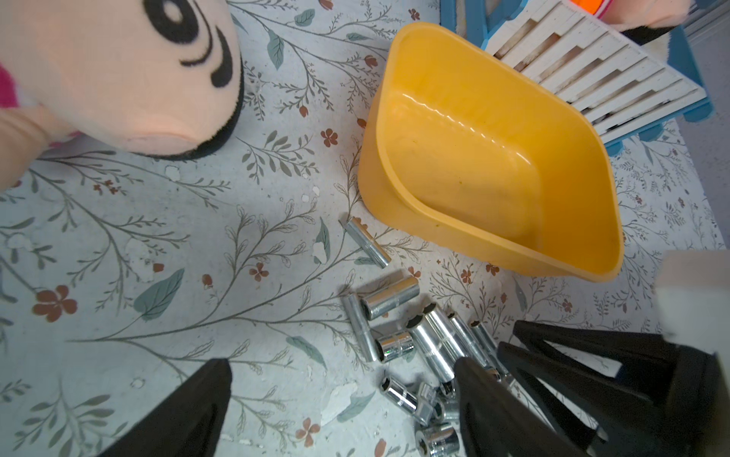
Where along the depth axis is pixel <440, 376>, counting from the camera?
=> 0.192 metres.
How far is pixel <502, 116> located from pixel <81, 353>?
=> 0.372 metres.
Checking: how far is pixel <303, 341> from pixel <432, 422>?
=> 0.113 metres.
Checking: how far is pixel <300, 151> from my camera right now?
=> 0.212 metres.
What depth does the camera see pixel <531, 257> at?
=> 0.175 metres.
So how far away from us is pixel <81, 353> in this picture?
=> 0.138 metres.
How far does the camera sit from pixel <303, 341>?
=> 0.176 metres.
Which one is farther, camera-wise: pixel <502, 116> or pixel <432, 422>?
=> Pixel <502, 116>.
